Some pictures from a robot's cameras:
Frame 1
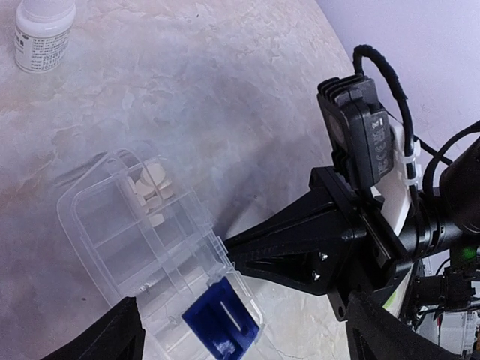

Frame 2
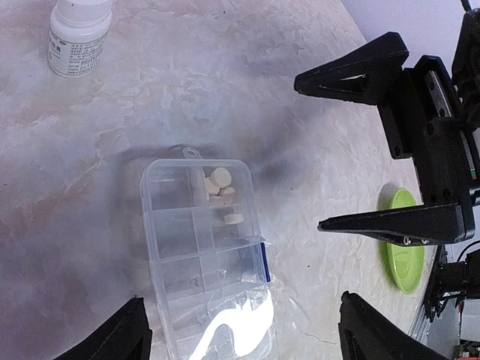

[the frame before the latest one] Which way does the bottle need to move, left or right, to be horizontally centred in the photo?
right
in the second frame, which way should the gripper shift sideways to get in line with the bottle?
left
